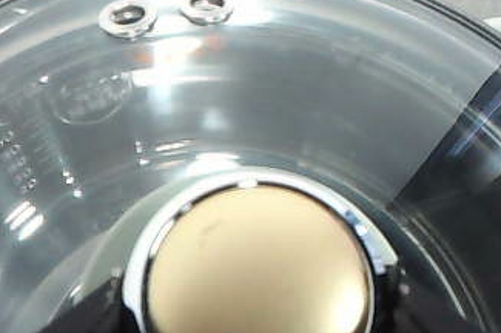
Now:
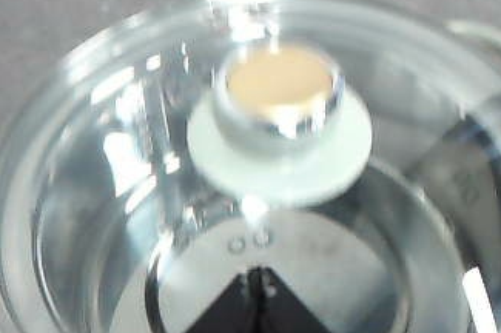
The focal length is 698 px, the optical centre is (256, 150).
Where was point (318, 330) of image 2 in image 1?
on the gripper
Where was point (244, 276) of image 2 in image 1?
on the gripper
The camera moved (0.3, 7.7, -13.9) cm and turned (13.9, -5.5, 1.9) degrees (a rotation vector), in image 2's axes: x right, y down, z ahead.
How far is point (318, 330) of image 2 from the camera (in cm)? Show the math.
Match in image 1: it moves with the camera, so can't triangulate
Depth ≈ 10.4 cm
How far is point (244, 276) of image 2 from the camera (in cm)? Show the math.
Match in image 1: it moves with the camera, so can't triangulate
Depth ≈ 12.9 cm
